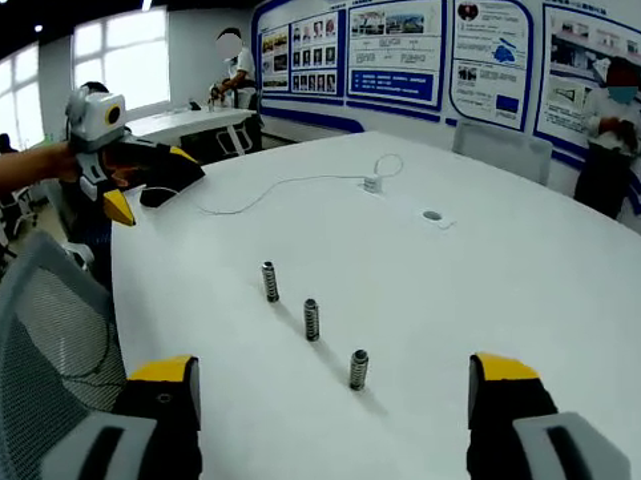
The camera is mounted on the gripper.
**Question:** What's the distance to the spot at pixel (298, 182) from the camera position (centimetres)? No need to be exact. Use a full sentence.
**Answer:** The z-distance from the camera to the spot at pixel (298, 182) is 72 centimetres.

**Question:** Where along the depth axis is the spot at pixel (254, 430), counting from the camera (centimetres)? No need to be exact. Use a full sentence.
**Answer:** Seen from the camera, the spot at pixel (254, 430) lies at a depth of 21 centimetres.

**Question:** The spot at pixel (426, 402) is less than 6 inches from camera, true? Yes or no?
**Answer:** No.

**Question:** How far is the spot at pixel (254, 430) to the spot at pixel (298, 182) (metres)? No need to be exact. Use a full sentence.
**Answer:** The Euclidean distance from the spot at pixel (254, 430) to the spot at pixel (298, 182) measures 0.60 metres.

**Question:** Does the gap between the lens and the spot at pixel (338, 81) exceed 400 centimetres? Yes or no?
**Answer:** No.

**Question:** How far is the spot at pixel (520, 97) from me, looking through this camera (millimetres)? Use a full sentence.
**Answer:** The spot at pixel (520, 97) appears at a camera distance of 1448 millimetres.

